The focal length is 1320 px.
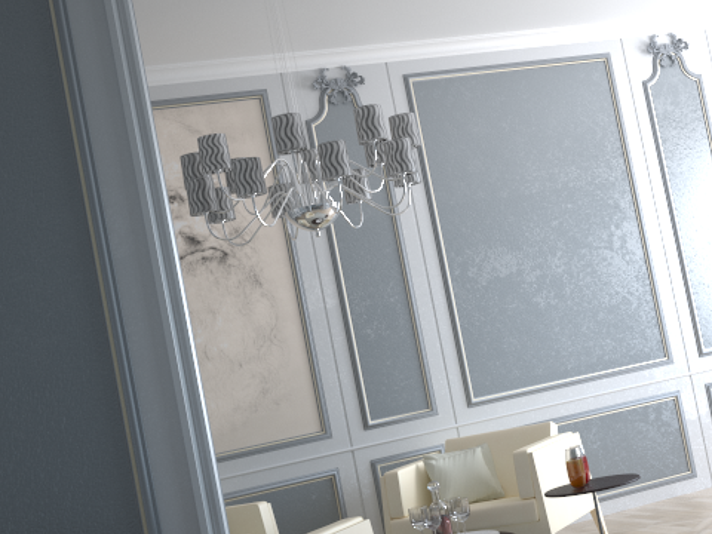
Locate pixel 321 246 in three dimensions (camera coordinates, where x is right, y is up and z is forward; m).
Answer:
(-0.18, 0.10, 6.93)

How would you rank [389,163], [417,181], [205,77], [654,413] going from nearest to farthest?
[389,163], [417,181], [205,77], [654,413]

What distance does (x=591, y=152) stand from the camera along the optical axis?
7445 millimetres

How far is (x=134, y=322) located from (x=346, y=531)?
1695 millimetres

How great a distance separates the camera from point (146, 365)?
2980 millimetres

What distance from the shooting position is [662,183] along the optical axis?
7553mm

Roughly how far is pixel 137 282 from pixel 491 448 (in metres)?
3.81

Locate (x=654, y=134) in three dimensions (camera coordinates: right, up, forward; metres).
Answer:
(1.75, 0.78, 7.57)

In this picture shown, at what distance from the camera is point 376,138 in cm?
515

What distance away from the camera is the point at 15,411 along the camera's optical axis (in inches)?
114

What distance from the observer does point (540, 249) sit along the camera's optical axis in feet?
23.9

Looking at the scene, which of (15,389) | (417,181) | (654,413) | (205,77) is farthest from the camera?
(654,413)

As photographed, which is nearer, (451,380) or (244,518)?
(244,518)

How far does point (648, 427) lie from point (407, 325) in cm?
154

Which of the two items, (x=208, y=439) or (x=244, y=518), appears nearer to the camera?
(x=208, y=439)

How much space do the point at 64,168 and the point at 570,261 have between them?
471 cm

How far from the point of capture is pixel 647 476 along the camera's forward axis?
728 cm

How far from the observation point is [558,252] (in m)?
7.31

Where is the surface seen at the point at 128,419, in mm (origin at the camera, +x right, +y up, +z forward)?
(-492, -332, 2945)

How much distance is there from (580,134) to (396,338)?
1629mm

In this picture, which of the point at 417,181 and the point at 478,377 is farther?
the point at 478,377

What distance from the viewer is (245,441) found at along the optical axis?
6.69 meters

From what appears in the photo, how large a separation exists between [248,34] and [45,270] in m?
3.69
